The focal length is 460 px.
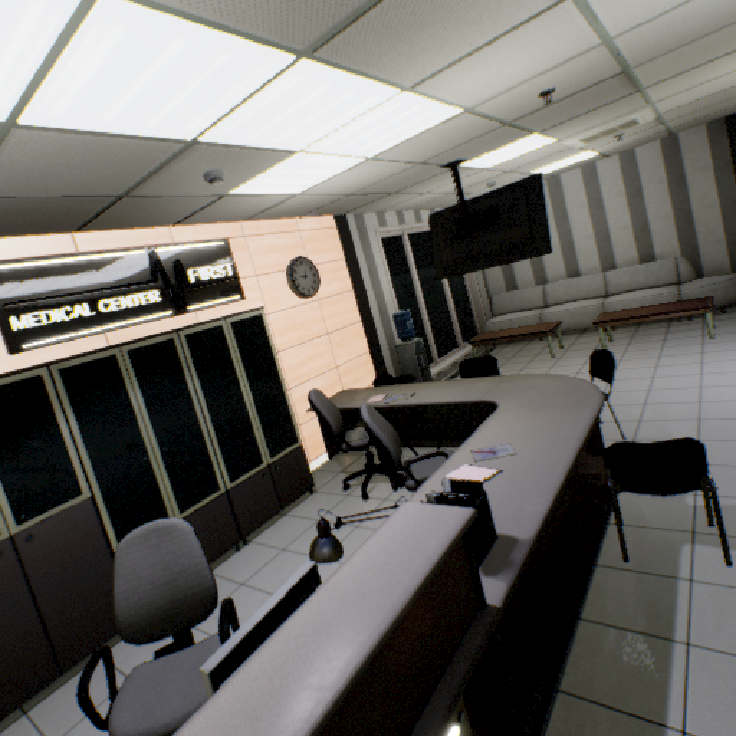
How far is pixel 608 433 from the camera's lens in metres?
5.03

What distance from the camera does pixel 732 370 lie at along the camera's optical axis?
589 centimetres

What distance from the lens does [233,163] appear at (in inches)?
131

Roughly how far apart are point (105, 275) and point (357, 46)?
316 centimetres

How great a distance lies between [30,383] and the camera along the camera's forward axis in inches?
124

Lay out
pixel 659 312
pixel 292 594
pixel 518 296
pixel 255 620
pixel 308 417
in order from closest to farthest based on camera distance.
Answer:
pixel 255 620
pixel 292 594
pixel 308 417
pixel 659 312
pixel 518 296

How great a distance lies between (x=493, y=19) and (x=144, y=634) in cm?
364

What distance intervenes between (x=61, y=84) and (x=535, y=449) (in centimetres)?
331

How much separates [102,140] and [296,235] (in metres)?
3.98

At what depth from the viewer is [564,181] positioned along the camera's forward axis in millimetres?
9691

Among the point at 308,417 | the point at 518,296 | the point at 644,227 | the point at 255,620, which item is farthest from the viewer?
the point at 518,296

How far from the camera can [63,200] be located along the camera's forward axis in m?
3.07

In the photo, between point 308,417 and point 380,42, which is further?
point 308,417

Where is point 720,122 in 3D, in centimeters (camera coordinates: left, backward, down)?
(-604, -815, -425)

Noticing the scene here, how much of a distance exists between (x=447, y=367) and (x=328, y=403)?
15.4 feet

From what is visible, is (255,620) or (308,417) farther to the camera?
(308,417)

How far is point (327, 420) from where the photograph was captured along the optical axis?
481 centimetres

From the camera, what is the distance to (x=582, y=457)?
3386 millimetres

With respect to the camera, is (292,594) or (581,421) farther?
(581,421)

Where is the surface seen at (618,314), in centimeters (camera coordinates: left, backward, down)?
(-426, -815, -95)

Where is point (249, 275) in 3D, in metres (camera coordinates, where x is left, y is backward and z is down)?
(1.47, -5.53, -1.15)

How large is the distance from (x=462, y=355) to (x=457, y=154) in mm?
5059

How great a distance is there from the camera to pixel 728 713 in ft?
7.07
